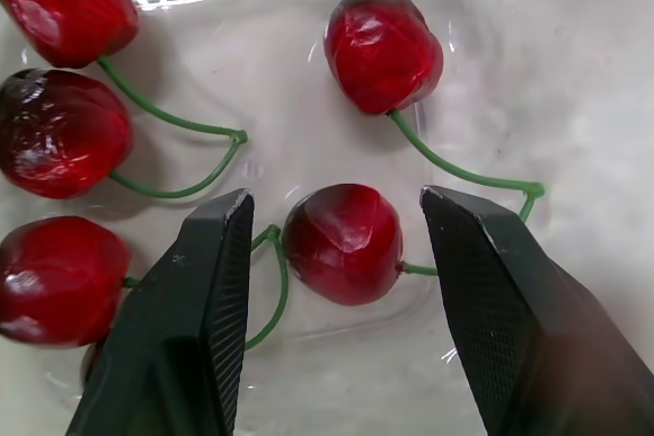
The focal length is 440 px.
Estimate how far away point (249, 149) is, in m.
0.125
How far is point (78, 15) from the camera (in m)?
0.096
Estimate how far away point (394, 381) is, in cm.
12.7
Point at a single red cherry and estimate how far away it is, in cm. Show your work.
Location: (345, 243)
Edges: (328, 187), (359, 304)
Apparent size = √((359 - 328)² + (304 - 187)²) = 121 px
True size ≈ 2.8 cm
Depth = focal length · true size / apparent size = 440 · 2.8 / 121 = 10.2 cm
